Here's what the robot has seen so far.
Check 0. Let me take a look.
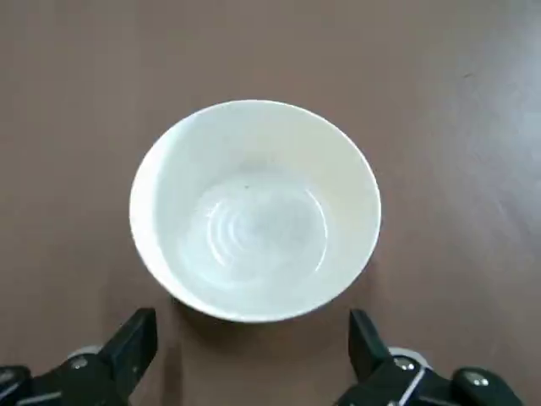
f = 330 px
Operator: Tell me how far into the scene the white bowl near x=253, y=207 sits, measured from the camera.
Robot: 20.0 centimetres
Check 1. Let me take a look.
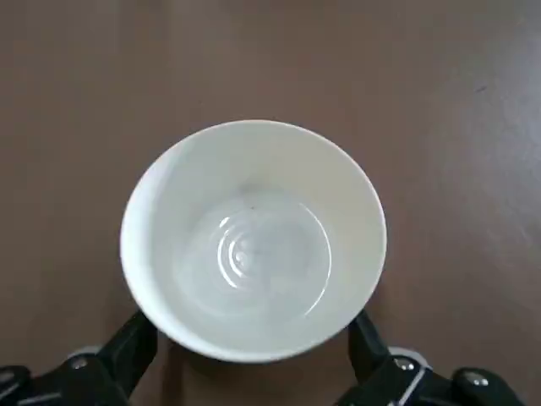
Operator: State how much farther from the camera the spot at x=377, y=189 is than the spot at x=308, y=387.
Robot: 5.3 centimetres
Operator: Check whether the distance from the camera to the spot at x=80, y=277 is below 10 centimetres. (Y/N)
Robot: N
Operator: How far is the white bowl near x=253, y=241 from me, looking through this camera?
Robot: 18.5 centimetres
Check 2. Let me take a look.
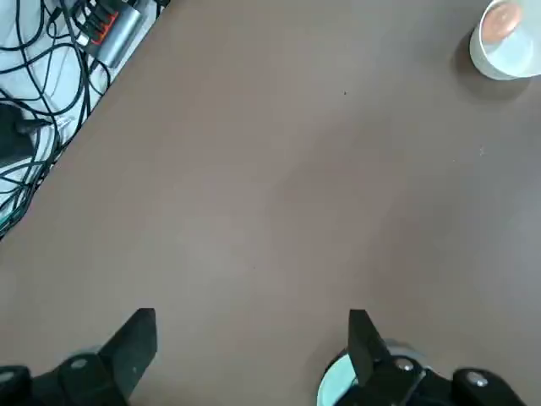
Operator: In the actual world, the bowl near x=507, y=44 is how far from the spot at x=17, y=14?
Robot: 74.2 centimetres
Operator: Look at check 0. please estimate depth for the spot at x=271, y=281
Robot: 17.8 centimetres
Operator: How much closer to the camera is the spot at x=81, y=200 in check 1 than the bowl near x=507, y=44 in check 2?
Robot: 27.1 centimetres
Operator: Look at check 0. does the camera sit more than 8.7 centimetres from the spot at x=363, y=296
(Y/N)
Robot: Y
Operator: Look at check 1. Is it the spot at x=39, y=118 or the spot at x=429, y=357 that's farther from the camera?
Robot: The spot at x=39, y=118
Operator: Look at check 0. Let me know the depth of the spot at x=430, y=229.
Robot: 20.8 centimetres
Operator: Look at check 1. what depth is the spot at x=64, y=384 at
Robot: 8.7 centimetres
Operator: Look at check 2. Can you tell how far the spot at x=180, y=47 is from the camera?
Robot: 50.5 centimetres
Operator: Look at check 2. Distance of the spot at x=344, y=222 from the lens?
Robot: 51.0 centimetres
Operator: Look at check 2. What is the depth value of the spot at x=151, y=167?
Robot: 51.8 centimetres
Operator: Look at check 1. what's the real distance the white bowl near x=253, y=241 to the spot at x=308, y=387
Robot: 7.9 centimetres
